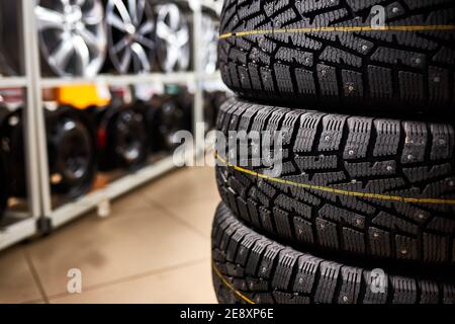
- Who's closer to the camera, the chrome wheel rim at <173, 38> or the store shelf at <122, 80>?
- The store shelf
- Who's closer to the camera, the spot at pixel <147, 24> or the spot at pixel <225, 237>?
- The spot at pixel <225, 237>
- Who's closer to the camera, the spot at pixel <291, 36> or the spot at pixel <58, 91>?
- The spot at pixel <291, 36>
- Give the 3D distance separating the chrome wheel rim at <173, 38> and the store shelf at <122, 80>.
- 0.83 m
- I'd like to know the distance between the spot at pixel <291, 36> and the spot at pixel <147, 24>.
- 2.02 m
